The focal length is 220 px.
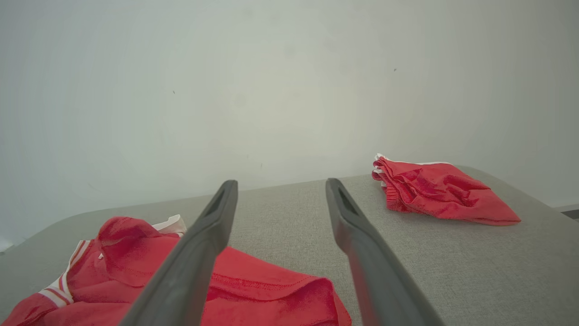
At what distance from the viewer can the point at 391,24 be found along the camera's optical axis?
1.650ft

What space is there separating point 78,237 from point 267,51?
0.578 metres

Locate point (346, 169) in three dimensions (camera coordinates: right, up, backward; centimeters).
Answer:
(16.4, 2.8, -64.1)

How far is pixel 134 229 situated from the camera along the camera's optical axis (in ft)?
0.883

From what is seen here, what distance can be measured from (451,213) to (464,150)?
1.402 feet

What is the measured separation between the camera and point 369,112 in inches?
22.75

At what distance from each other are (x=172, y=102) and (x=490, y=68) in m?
0.819

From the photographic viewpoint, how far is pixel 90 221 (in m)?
0.492

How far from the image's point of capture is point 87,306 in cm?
22.9

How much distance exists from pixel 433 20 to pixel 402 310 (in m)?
0.665

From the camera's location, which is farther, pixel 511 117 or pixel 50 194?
pixel 50 194

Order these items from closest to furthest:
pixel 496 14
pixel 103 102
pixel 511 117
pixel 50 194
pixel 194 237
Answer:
pixel 194 237
pixel 496 14
pixel 511 117
pixel 103 102
pixel 50 194

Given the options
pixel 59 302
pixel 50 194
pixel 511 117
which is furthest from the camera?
pixel 50 194

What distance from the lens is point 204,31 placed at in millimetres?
533

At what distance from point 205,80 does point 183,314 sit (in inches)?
24.54

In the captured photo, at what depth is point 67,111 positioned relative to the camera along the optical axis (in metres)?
0.625

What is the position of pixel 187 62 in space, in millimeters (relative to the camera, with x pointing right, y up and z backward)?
(-262, 299, -560)

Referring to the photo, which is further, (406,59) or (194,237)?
(406,59)

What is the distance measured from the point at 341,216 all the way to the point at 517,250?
0.298 m

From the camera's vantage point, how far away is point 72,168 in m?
0.692

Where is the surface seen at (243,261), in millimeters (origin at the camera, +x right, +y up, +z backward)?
(-55, -97, -258)

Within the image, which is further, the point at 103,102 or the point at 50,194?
the point at 50,194

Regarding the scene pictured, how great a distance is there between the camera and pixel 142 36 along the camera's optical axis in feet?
1.790
